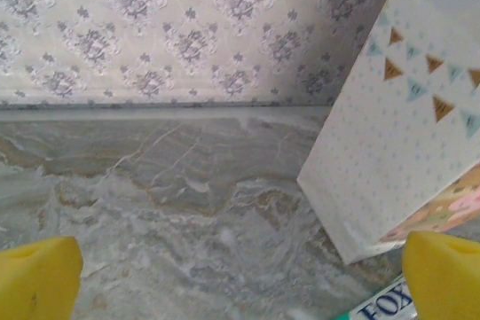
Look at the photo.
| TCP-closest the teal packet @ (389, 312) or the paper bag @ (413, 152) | The paper bag |
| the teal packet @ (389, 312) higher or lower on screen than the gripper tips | Lower |
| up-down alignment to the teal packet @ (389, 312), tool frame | Down by 22.7 cm |
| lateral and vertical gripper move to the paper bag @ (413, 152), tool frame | Right by 12.2 cm / down by 5.3 cm |
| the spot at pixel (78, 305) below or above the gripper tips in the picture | Below |
